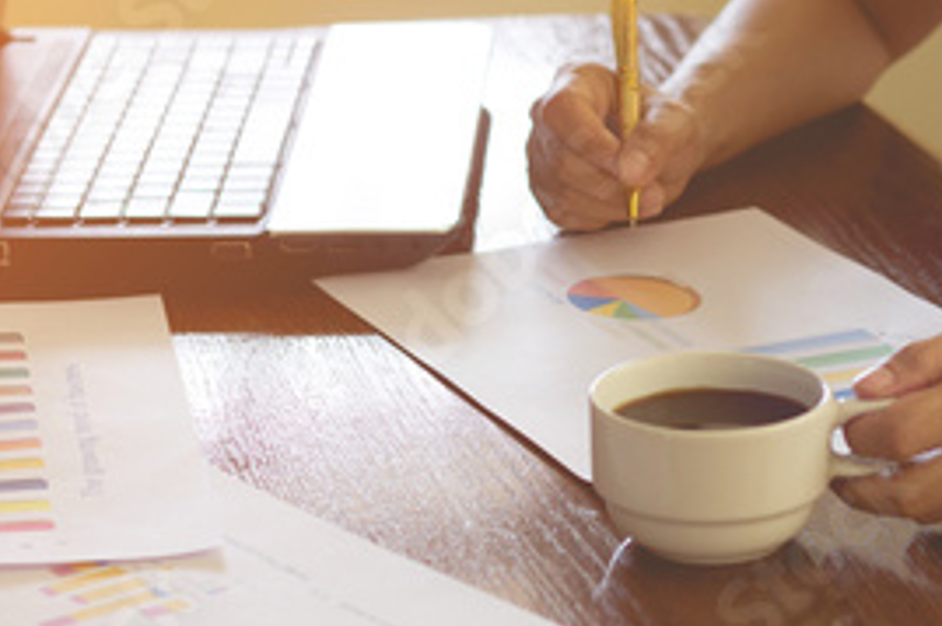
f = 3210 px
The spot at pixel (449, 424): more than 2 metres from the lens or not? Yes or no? No.
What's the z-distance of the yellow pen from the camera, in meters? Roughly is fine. Depth: 1.5 metres.
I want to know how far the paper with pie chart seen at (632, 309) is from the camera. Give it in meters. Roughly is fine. 1.4 metres, roughly.
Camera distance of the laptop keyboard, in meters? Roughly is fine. It's about 1.6 metres away.
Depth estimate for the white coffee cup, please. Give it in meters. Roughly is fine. 1.2 metres or so.
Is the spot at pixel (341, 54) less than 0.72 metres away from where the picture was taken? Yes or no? No.
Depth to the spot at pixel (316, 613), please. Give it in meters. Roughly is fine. Close to 1.2 metres.
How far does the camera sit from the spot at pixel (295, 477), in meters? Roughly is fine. I'd estimate 1.3 metres.
